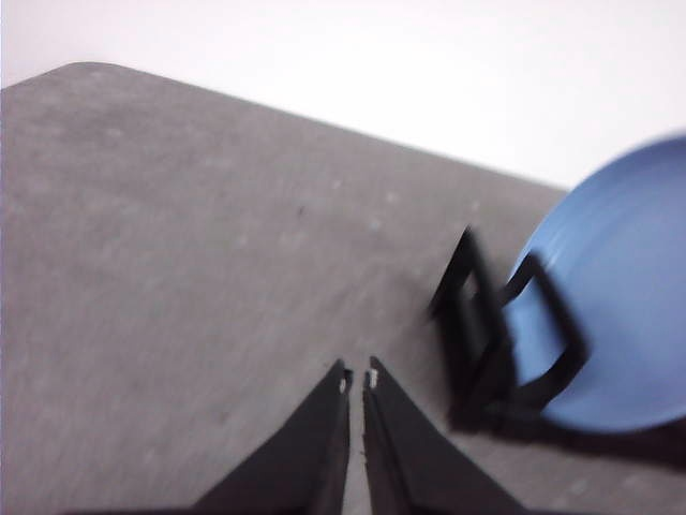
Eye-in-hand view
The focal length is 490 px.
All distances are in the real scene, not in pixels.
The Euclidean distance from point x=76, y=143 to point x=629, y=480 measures 54.1 cm.
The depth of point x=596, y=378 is 31.5 cm.
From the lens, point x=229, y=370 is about 29.8 cm away.
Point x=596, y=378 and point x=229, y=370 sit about 23.2 cm from each other.
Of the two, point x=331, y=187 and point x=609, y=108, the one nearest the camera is point x=331, y=187.
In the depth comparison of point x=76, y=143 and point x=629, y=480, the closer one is point x=629, y=480.
